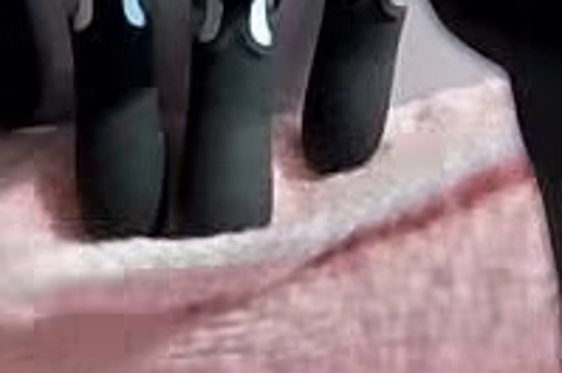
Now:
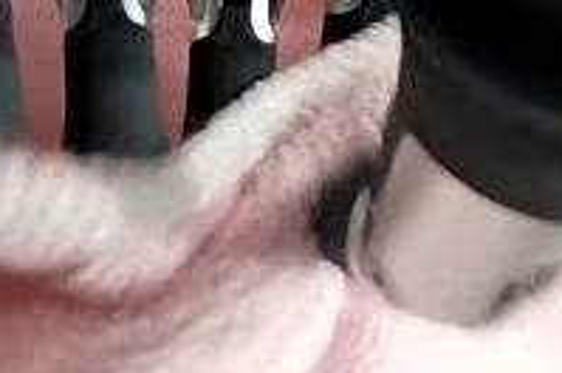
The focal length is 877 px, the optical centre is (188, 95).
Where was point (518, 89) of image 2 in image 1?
on the gripper
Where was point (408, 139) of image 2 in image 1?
on the gripper
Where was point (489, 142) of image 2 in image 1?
on the gripper
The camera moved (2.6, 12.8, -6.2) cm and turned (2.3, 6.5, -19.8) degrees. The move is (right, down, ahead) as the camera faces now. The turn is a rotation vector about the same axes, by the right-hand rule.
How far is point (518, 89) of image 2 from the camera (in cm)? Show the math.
Same point in image 1: it moves with the camera, so can't triangulate
Depth by eye ≈ 7.1 cm
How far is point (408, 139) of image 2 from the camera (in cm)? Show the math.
Same point in image 1: it moves with the camera, so can't triangulate
Depth by eye ≈ 9.3 cm
